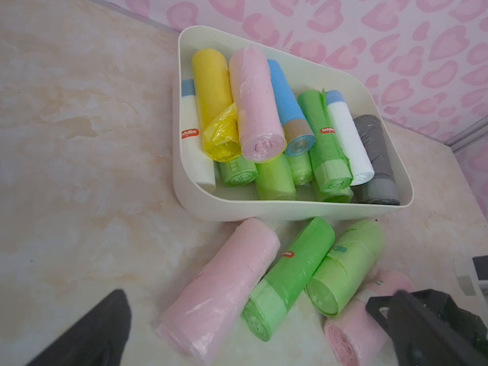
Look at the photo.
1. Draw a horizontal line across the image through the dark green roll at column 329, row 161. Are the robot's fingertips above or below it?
The robot's fingertips appear below the dark green roll at column 329, row 161 in the image.
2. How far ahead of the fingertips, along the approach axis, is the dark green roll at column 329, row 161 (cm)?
Ignoring sideways offset, the dark green roll at column 329, row 161 is ahead of the fingertips along the gripper's pointing direction by 24.8 centimeters.
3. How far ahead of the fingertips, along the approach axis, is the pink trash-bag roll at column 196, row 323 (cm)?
Ignoring sideways offset, the pink trash-bag roll at column 196, row 323 is ahead of the fingertips along the gripper's pointing direction by 7.7 centimeters.
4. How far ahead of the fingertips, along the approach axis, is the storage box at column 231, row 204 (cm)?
Ignoring sideways offset, the storage box at column 231, row 204 is ahead of the fingertips along the gripper's pointing direction by 15.2 centimeters.
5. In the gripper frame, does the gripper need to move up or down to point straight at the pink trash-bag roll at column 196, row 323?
In the tool frame, the vertical direction toward the pink trash-bag roll at column 196, row 323 is down.
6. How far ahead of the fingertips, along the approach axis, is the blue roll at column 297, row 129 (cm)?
Ignoring sideways offset, the blue roll at column 297, row 129 is ahead of the fingertips along the gripper's pointing direction by 26.0 centimeters.
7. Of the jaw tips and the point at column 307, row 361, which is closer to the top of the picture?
The jaw tips are closer to the top edge than the point at column 307, row 361.
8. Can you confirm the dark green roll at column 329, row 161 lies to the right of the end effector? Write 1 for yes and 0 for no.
1
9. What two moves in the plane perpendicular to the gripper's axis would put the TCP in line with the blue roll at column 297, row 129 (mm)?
The alignment correction needed for the blue roll at column 297, row 129 in the gripper's own frame is 50 millimeters right and 44 millimeters down.
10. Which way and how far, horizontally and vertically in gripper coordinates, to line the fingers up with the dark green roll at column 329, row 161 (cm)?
In the gripper's frame, pointing the fingers straight at the dark green roll at column 329, row 161 calls for a shift of 9.3 centimeters right and 8.1 centimeters down.
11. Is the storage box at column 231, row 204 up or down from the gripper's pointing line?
For pointing at the storage box at column 231, row 204, the required vertical shift in the tool frame is down.
